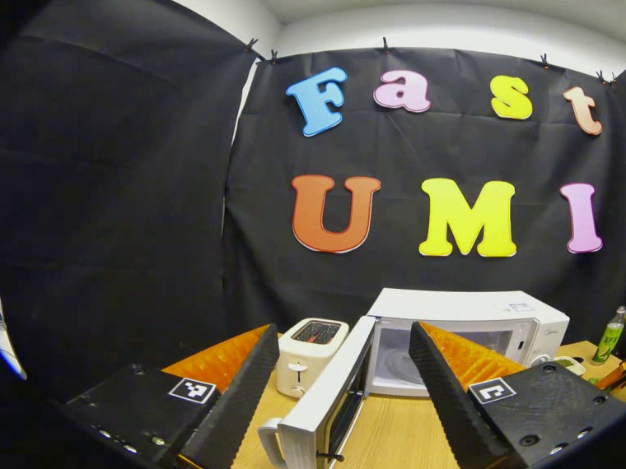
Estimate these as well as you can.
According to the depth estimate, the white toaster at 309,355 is 44.1 cm from the camera.
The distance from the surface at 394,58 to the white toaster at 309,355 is 122.6 cm.
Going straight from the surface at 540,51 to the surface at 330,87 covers 141.8 cm.
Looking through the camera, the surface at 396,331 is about 41.8 cm away.
